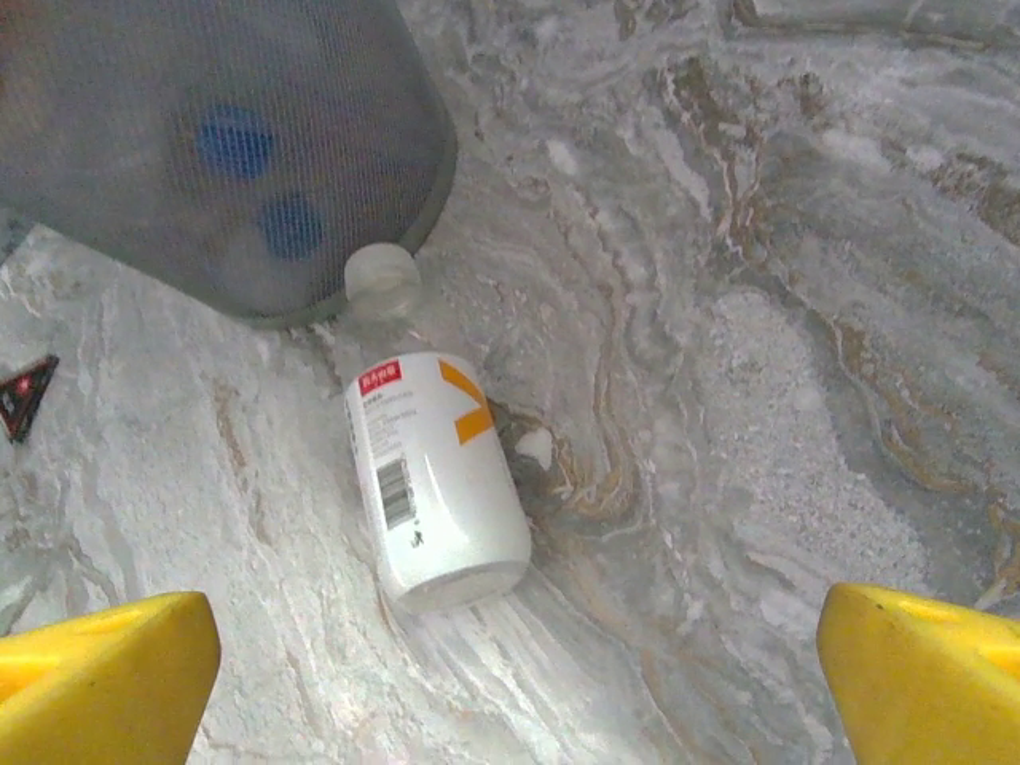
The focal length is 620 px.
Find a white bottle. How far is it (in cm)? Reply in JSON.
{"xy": [448, 521], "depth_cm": 24.2}
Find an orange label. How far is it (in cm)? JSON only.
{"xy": [475, 421], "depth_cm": 27.6}
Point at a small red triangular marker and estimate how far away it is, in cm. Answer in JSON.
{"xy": [23, 391], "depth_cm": 46.4}
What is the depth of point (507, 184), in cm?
38.1
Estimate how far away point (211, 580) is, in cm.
35.3
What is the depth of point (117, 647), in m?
0.073
